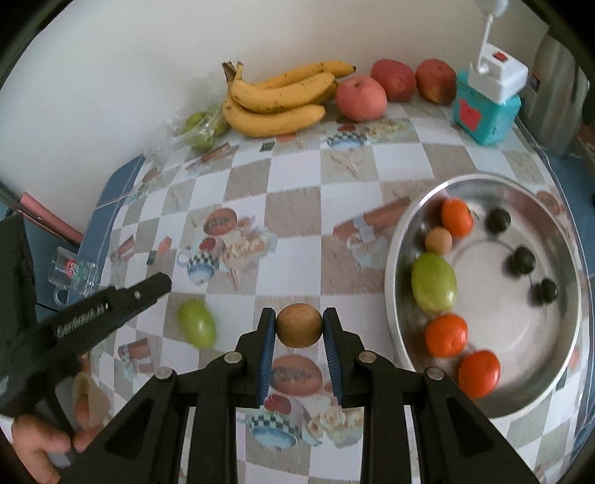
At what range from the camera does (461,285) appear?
16.6 centimetres

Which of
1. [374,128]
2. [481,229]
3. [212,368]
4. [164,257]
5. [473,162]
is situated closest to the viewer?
[212,368]

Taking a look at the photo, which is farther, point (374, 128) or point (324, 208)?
point (374, 128)

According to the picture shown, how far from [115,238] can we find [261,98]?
385 mm

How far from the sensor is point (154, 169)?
0.41 m

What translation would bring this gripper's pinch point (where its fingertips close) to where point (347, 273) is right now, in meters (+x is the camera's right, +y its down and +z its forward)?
(0.046, -0.020, 0.075)

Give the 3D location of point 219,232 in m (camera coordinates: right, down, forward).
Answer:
(-0.095, -0.029, 0.270)

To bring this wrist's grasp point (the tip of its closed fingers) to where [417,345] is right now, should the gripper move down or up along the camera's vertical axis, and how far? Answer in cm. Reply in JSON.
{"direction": "down", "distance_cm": 3.4}

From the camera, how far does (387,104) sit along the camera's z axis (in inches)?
10.83

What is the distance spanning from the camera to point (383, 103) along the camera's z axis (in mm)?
235

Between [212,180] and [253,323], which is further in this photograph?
[212,180]

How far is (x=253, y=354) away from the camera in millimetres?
81

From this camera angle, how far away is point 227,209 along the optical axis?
279mm

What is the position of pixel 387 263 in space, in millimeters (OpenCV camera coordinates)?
(70, 5, 166)

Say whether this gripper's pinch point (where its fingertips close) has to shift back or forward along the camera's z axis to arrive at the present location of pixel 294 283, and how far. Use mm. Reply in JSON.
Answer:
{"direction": "forward", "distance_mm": 88}

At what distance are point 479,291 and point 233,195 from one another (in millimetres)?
301

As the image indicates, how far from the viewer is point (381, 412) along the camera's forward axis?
0.167 feet

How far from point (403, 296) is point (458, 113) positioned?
0.27 meters

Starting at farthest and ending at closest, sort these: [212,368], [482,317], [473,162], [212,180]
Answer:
[212,180] > [473,162] > [482,317] > [212,368]

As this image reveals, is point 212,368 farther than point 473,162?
No

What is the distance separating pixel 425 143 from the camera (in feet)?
0.75

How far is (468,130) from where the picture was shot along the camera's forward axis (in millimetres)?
212

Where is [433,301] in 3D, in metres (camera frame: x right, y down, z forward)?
(0.102, 0.034, 0.146)

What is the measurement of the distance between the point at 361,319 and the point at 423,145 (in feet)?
0.72

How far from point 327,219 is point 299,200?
4.1 cm

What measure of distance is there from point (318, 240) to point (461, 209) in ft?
0.46

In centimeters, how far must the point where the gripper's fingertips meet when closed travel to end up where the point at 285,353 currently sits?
8.3
